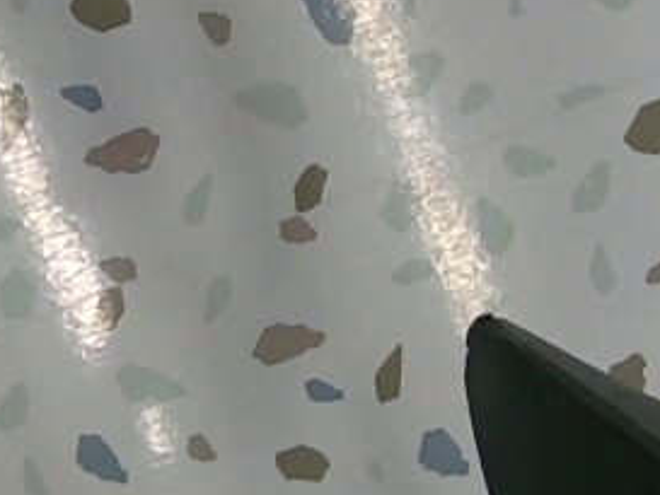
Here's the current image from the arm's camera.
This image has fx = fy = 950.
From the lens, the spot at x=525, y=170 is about 27 cm away.
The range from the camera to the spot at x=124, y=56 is 25 cm.
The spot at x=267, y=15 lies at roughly 25 cm from the camera.
